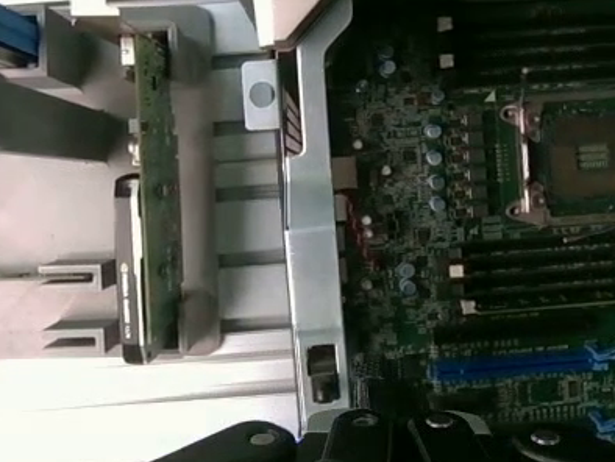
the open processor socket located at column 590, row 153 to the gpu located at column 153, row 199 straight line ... 241 mm
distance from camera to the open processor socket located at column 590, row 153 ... 338 mm
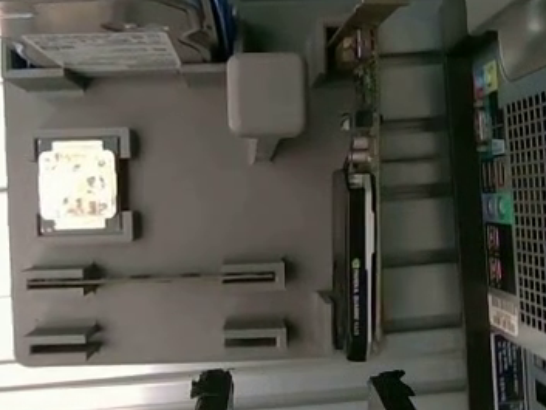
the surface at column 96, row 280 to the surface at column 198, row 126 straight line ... 105 mm
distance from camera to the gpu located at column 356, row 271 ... 284 mm
